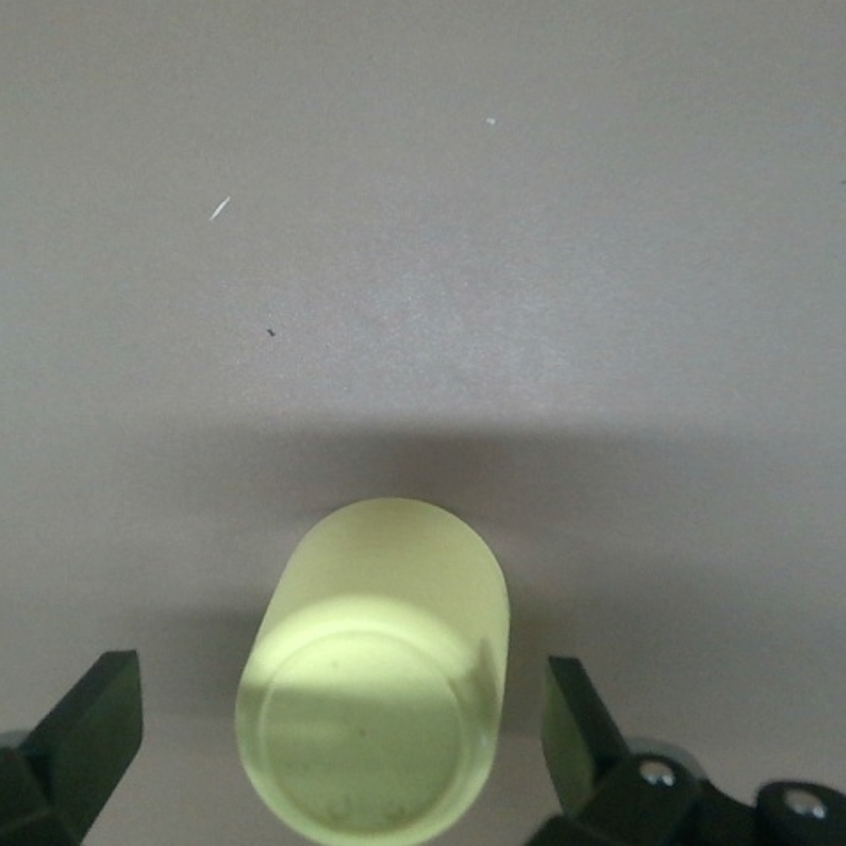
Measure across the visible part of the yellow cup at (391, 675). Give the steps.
True size ~ 5.5 cm
Edge pixels: (249, 657), (502, 689)
Size in the image = sqrt((502 - 249)**2 + (689 - 657)**2) = 255 px
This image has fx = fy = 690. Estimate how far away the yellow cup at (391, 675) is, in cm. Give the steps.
Distance = focal length * true size / size in the image = 690 * 5.5 / 255 = 14.9 cm
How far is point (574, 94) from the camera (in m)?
0.212
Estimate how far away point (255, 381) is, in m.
0.225
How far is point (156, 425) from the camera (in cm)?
22.8
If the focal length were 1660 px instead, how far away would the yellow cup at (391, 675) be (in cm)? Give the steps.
Distance = focal length * true size / size in the image = 1660 * 5.5 / 255 = 35.8 cm
